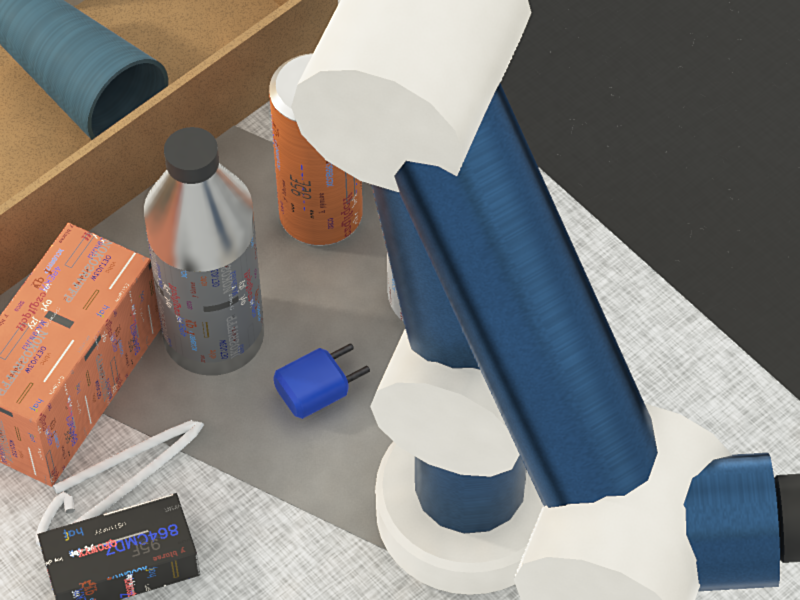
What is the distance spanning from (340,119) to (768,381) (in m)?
0.49

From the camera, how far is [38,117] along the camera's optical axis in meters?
1.69

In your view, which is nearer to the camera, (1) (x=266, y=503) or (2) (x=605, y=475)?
(2) (x=605, y=475)

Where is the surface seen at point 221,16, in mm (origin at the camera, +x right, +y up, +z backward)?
(-120, 190, -1735)

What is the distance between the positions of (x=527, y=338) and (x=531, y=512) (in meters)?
0.31

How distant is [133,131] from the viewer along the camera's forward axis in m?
1.60

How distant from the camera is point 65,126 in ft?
5.53

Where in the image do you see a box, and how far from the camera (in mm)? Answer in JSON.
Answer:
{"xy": [70, 348], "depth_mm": 1502}

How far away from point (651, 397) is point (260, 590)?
0.877 ft

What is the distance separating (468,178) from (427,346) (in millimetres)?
176

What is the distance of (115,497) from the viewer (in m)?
1.53

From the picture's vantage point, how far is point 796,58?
271.8 centimetres

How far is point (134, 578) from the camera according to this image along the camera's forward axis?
148.1 cm

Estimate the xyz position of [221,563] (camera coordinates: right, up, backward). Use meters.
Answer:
(-0.104, -0.154, -1.510)

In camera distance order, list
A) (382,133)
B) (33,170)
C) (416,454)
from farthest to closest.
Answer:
1. (33,170)
2. (416,454)
3. (382,133)

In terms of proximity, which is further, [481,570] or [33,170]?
[33,170]

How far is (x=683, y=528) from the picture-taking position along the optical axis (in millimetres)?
1211

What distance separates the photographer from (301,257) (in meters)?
1.63
